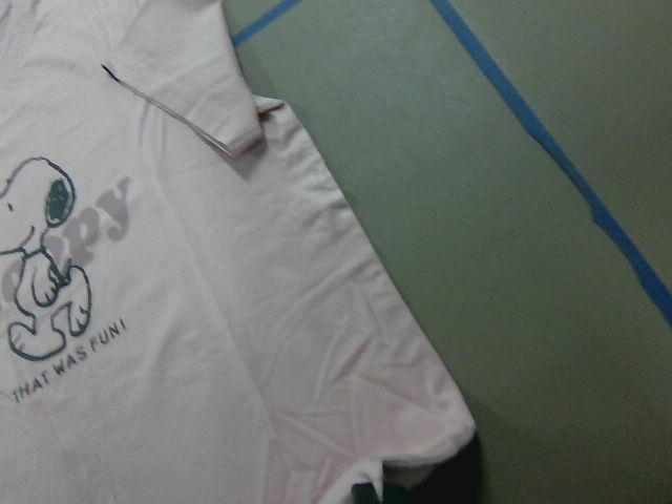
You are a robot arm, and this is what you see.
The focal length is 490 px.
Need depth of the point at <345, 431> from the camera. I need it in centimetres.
around 29.1 cm
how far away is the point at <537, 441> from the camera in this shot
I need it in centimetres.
around 26.1 cm
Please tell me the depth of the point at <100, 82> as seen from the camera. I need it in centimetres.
around 41.5 cm
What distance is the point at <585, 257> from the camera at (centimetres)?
around 27.4 cm
